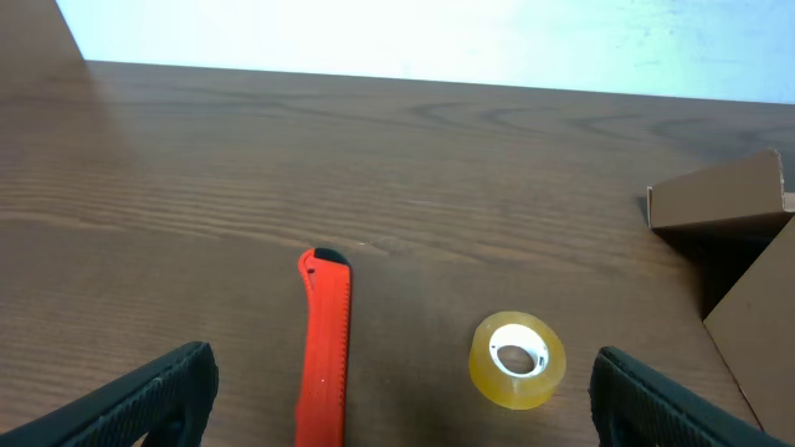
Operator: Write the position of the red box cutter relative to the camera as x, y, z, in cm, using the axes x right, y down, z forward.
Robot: -5.3, 3.0, 28.3
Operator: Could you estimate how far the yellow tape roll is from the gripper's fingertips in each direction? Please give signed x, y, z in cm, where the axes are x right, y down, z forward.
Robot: 6.4, 5.8, 12.7
